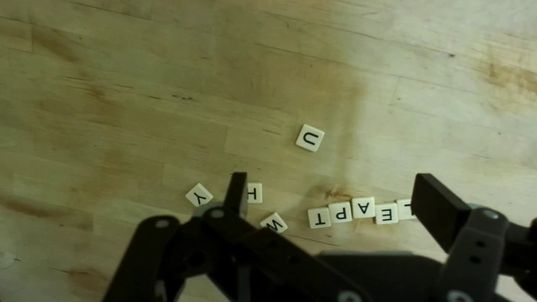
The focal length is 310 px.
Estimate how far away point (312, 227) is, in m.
0.280
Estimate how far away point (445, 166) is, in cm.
25.4
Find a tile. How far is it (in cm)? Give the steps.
Pixel: (310, 136)
Endpoints: (299, 133), (320, 142)
Span in pixels = sqrt((320 - 299)**2 + (142 - 133)**2) = 23 px
Physical span ~ 1.9 cm
Distance from the camera = focal length * physical span / span in pixels = 310 * 1.9 / 23 = 25.6 cm
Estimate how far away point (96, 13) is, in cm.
24.4
